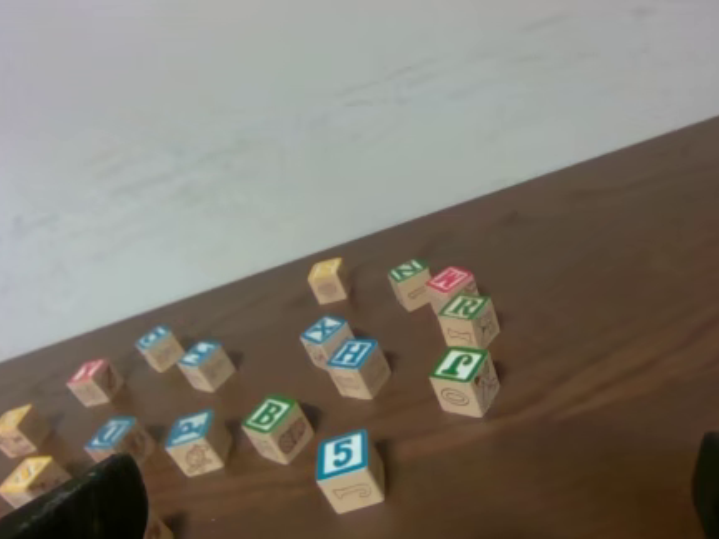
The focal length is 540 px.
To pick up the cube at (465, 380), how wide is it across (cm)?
About 4.2cm across.
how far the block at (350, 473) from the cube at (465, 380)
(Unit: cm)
Around 8.6cm, point to point.
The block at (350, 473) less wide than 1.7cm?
Nope.
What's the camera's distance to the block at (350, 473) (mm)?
I'd say 291mm.
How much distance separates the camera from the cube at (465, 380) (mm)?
322mm.
